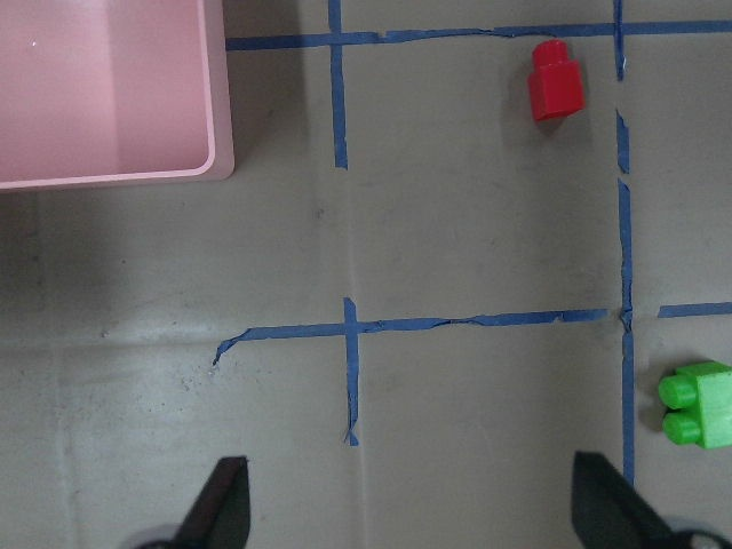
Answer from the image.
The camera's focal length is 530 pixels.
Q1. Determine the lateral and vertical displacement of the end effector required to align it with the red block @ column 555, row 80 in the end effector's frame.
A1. It's 13.2 centimetres to the right and 18.5 centimetres up.

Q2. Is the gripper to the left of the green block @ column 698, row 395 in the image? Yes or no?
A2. Yes

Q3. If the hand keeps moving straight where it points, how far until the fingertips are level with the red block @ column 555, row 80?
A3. Around 26.9 centimetres forward.

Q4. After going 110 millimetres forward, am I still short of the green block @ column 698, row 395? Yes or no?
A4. Yes

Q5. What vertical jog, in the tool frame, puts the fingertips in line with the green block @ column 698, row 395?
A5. Shift 6.6 centimetres down.

